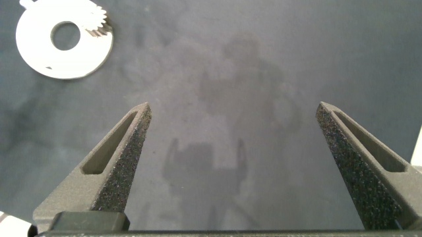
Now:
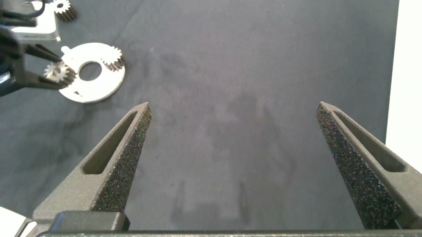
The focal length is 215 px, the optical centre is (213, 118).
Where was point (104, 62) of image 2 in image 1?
[84, 27]
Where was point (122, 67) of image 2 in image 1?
[109, 33]
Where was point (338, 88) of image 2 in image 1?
[375, 77]
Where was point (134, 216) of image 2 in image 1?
[129, 216]
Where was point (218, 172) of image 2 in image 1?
[224, 172]
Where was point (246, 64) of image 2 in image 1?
[267, 38]
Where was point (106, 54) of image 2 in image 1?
[85, 15]
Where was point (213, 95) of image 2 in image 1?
[224, 77]
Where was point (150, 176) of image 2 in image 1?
[146, 174]
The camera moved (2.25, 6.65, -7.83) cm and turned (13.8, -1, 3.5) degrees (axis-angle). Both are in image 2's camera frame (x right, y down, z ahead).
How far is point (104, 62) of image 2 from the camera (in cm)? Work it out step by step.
Same point in image 1: (84, 27)
Lens distortion: small
With the camera's turn undone = (84, 27) rotated by (-13.8, 1, -3.5) degrees = (94, 91)
Disparity in y = 91 − 62 = 29 px
Pixels from centre = 91 − 118 = -27 px
Depth = (focal length × move down − pixels from centre × move ahead) ÷ disparity = (215 × 6.65 − (-27) × (-7.83)) ÷ 29 = (1429.75 − 211.41) ÷ 29 = 1218.34 ÷ 29 = 42.0 cm
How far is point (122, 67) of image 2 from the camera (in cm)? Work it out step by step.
Same point in image 1: (109, 33)
Lens distortion: small
With the camera's turn undone = (109, 33) rotated by (-13.8, 1, -3.5) degrees = (116, 95)
Disparity in y = 95 − 67 = 28 px
Pixels from centre = 95 − 118 = -23 px
Depth = (focal length × move down − pixels from centre × move ahead) ÷ disparity = (215 × 6.65 − (-23) × (-7.83)) ÷ 28 = (1429.75 − 180.09) ÷ 28 = 1249.66 ÷ 28 = 44.6 cm
